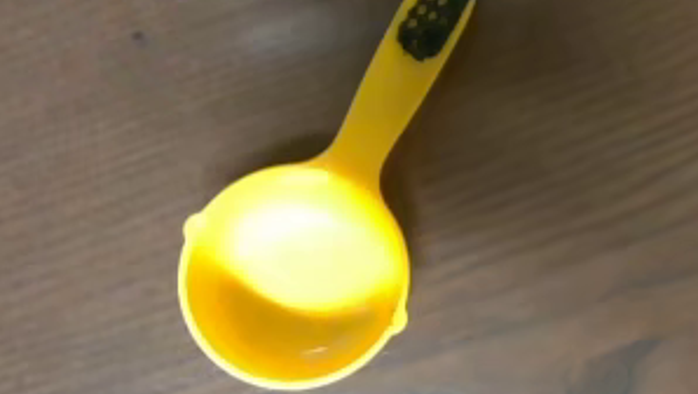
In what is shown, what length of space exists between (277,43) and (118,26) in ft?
0.18

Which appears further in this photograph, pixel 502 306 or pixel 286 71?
pixel 286 71

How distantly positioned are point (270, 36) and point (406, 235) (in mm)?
82

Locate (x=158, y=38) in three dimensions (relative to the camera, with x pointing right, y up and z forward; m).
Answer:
(-0.062, 0.053, 0.271)

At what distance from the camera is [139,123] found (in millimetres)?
267

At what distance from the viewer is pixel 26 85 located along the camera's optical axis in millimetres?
274

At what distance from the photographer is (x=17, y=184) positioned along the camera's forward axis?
0.27m

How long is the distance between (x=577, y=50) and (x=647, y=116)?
1.28 inches

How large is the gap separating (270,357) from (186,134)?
85mm

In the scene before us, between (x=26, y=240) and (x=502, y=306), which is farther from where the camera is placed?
(x=26, y=240)

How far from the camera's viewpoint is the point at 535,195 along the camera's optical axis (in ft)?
0.81

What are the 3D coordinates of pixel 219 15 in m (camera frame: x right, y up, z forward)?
(-0.042, 0.061, 0.269)

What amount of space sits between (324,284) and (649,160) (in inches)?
4.51

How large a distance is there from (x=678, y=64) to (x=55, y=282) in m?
0.22

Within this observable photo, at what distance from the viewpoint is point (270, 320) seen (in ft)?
0.76

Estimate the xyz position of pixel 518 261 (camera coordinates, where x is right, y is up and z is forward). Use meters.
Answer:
(0.056, -0.021, 0.244)

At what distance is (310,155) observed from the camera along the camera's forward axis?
25.8 centimetres

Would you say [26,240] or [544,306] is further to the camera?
[26,240]

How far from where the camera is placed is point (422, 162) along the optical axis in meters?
0.25

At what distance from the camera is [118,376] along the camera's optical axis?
25.6 centimetres

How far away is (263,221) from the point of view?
0.750 feet
